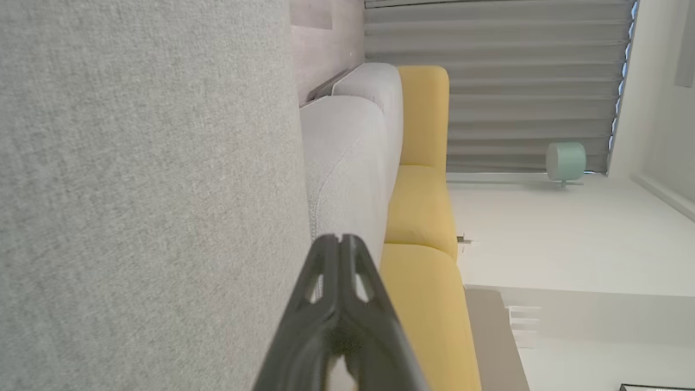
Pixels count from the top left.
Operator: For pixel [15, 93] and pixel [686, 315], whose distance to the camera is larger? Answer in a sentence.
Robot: Pixel [686, 315], it's more distant.
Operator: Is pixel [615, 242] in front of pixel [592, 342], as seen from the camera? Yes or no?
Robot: no
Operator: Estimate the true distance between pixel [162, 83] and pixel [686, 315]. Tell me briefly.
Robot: Straight line: 247.4 centimeters.
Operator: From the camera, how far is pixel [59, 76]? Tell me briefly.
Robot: Somewhere near 12.4 centimeters.
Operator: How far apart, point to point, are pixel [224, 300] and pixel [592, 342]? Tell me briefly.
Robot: About 228.6 centimeters apart.
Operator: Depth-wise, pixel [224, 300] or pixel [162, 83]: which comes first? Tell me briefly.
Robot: Pixel [162, 83], it seems.
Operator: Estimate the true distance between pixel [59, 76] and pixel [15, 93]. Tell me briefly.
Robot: approx 1.6 centimeters
